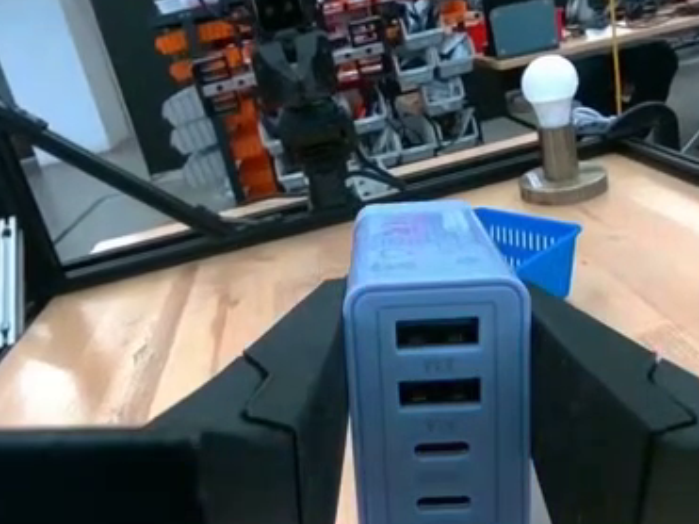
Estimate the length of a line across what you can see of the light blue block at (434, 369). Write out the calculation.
Physical size ≈ 2.5 cm
Opposite edges: (347, 369), (528, 369)
Size in the image = 528 - 347 = 181 px
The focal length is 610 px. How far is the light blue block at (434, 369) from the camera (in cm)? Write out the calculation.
Depth = focal length * physical size / size in the image = 610 * 2.5 / 181 = 8.4 cm
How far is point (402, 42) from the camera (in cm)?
217.1
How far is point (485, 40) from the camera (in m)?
2.237
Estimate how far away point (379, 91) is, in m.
2.219
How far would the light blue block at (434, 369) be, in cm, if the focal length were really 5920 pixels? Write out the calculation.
Depth = focal length * physical size / size in the image = 5920 * 2.5 / 181 = 81.8 cm
